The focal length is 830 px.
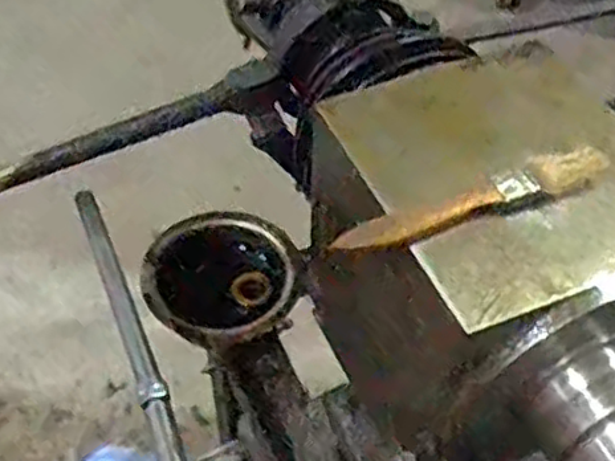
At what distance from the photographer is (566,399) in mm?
412

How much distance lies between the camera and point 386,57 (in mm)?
640

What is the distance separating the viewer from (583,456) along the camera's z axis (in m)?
0.407

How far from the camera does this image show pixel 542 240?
41.4 cm

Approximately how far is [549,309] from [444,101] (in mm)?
148

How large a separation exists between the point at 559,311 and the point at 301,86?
0.961ft

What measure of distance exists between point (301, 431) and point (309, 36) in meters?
0.318

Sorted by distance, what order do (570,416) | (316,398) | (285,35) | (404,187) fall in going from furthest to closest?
(316,398)
(285,35)
(404,187)
(570,416)

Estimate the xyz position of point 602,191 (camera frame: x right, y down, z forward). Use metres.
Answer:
(0.149, -0.020, 0.423)

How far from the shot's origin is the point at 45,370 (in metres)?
1.444

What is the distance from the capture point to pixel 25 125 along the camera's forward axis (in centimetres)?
54.1

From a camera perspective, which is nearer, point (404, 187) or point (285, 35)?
point (404, 187)

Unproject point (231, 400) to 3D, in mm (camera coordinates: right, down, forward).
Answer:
(-65, 145, 701)

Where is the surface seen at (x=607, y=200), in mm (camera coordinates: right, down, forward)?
(151, -15, 421)

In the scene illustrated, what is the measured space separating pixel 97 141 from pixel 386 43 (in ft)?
0.751

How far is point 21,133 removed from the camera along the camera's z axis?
549mm

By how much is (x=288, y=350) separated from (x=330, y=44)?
0.823 feet

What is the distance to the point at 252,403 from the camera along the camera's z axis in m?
0.698

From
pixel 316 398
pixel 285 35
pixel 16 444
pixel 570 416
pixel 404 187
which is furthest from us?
pixel 16 444

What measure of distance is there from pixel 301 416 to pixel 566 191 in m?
0.342

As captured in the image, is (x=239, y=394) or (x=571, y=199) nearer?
(x=571, y=199)

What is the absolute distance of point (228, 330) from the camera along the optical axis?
700 mm

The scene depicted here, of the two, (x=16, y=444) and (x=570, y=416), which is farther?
(x=16, y=444)
